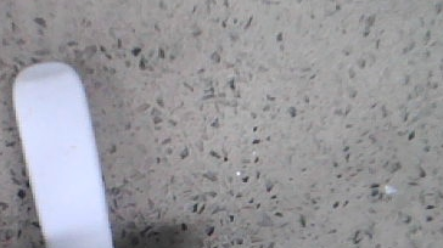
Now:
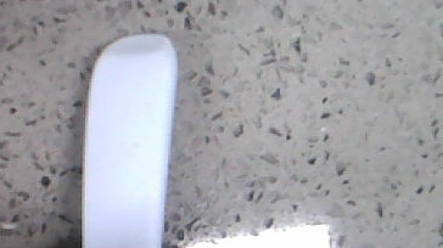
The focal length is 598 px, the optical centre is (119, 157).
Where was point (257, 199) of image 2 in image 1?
[200, 211]
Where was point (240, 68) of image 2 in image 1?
[185, 102]
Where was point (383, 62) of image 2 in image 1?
[303, 98]
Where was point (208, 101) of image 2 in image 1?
[159, 128]
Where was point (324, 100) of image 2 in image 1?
[254, 129]
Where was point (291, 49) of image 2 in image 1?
[227, 87]
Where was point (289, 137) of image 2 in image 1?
[226, 159]
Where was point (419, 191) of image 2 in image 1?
[335, 205]
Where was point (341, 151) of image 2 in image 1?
[269, 171]
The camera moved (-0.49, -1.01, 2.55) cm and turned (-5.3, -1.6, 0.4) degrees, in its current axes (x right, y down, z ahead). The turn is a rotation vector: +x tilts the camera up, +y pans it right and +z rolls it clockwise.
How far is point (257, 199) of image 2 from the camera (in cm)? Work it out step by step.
In image 1: (200, 211)
Lens distortion: small
With the camera's turn undone = (200, 211) rotated by (5.3, 1.6, -0.4) degrees = (217, 155)
Shift in y = 155 − 199 = -44 px
Pixels from centre = 155 − 157 = -2 px
Depth = (focal length × move down − pixels from centre × move ahead) / shift = (598 × (-1.01) − (-2) × 2.55) / (-44) = (-603.98 − (-5.1)) / (-44) = -598.88 / (-44) = 13.6 cm
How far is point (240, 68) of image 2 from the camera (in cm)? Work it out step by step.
In image 1: (185, 102)
Lens distortion: small
With the camera's turn undone = (185, 102) rotated by (5.3, 1.6, -0.4) degrees = (202, 45)
Shift in x = 202 − 240 = -38 px
Pixels from centre = 202 − 119 = 83 px
Depth = (focal length × move right − pixels from centre × move ahead) / shift = (598 × (-0.49) − 83 × 2.55) / (-38) = (-293.02 − 211.65) / (-38) = -504.67 / (-38) = 13.3 cm
